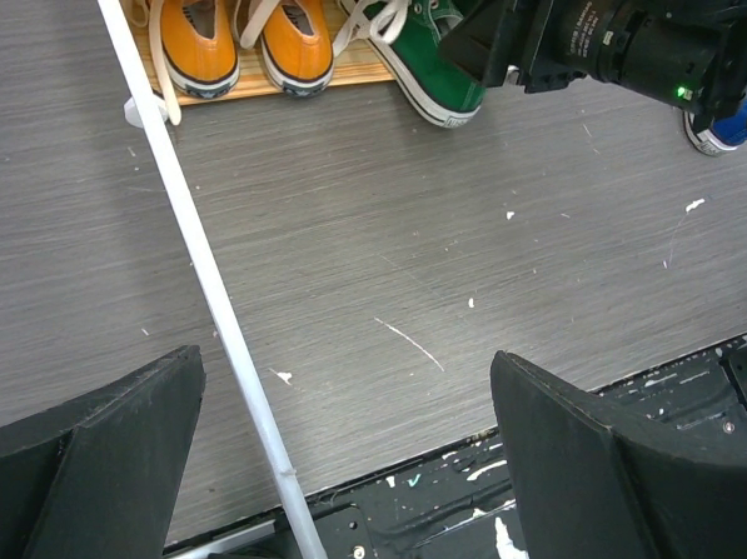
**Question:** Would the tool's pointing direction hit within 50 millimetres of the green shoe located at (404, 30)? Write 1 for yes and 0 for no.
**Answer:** 0

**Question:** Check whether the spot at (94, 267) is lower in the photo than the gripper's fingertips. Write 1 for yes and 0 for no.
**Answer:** 0.

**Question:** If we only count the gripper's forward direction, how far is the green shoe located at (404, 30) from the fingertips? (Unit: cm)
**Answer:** 41 centimetres.

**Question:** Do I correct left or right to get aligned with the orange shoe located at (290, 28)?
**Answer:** Left.

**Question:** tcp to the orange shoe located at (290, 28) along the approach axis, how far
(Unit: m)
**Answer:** 0.36 metres.

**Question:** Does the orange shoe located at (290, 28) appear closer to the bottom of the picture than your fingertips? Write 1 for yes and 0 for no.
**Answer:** 0.

